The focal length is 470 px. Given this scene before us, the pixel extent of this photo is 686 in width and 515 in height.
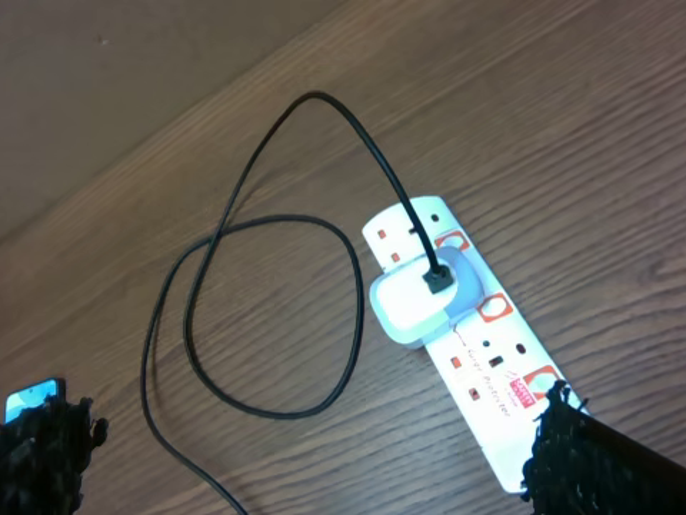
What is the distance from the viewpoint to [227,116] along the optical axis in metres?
0.497

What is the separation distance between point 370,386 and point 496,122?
0.235 m

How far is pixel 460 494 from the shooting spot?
1.009 ft

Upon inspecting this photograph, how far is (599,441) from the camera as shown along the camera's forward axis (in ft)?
0.256

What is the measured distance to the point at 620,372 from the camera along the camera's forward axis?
300mm

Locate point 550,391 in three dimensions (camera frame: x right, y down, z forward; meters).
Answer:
(0.126, 0.081, 0.289)

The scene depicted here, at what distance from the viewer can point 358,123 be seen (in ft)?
1.398

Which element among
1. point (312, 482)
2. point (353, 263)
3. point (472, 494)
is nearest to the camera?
point (472, 494)

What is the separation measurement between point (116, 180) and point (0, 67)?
0.511ft

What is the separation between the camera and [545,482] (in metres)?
0.094

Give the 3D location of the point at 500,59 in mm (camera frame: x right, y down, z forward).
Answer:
(135, -170, 404)

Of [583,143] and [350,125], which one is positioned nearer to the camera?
[583,143]

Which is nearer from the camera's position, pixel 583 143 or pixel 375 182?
pixel 583 143

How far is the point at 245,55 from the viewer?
0.499 meters

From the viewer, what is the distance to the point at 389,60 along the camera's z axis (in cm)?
44.6

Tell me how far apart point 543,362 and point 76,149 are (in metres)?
0.514

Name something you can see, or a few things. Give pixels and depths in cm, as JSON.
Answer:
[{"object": "white adapter", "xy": [413, 299], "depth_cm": 30.2}]

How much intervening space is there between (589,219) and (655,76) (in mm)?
123
